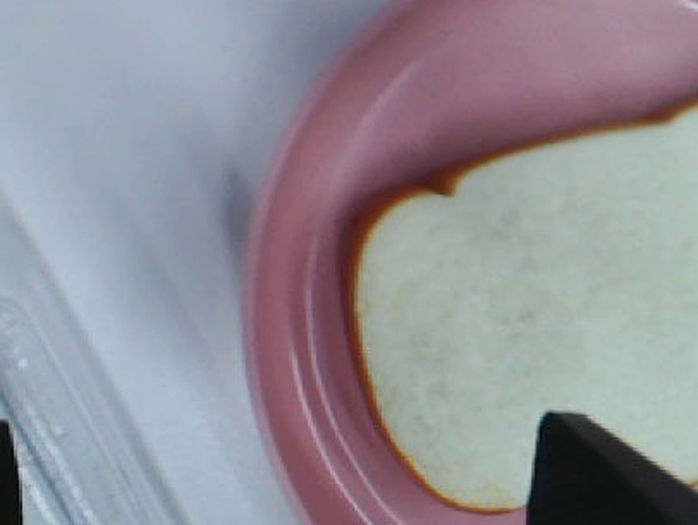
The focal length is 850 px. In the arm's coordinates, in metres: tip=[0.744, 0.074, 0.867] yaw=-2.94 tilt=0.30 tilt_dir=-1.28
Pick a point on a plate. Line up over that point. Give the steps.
Plate: pixel (568, 31)
Where the gripper would land: (275, 340)
Offset right in the picture ≈ 0.081 m
Offset up in the picture ≈ 0.088 m
Picture right, in the arm's axes = (cos(yaw), sin(yaw)) = (cos(-2.94), sin(-2.94)) = (-0.980, -0.200)
Picture up, in the arm's axes = (-sin(yaw), cos(yaw)) = (0.200, -0.980)
Move = offset right × picture right + offset up × picture up = 0.081 × (-0.980, -0.200) + 0.088 × (0.200, -0.980) = (-0.062, -0.102) m
New position = tip + move = (0.744, 0.074) + (-0.062, -0.102) = (0.682, -0.028) m
Distance to move = √((-0.062)² + (-0.102)²) = 0.119 m
Lined up to begin with (within 0.02 m)? 0.119 ≥ 0.02, so no
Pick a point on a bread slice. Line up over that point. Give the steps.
Bread slice: pixel (624, 277)
Where the gripper would land: (275, 340)
Offset right in the picture ≈ 0.092 m
Offset up in the picture ≈ 0.021 m
Picture right, in the arm's axes = (cos(yaw), sin(yaw)) = (cos(-2.94), sin(-2.94)) = (-0.980, -0.200)
Picture up, in the arm's axes = (-sin(yaw), cos(yaw)) = (0.200, -0.980)
Move = offset right × picture right + offset up × picture up = 0.092 × (-0.980, -0.200) + 0.021 × (0.200, -0.980) = (-0.086, -0.039) m
New position = tip + move = (0.744, 0.074) + (-0.086, -0.039) = (0.658, 0.035) m
Distance to move = √((-0.086)² + (-0.039)²) = 0.094 m
Lined up to begin with (within 0.02 m)? 0.094 ≥ 0.02, so no
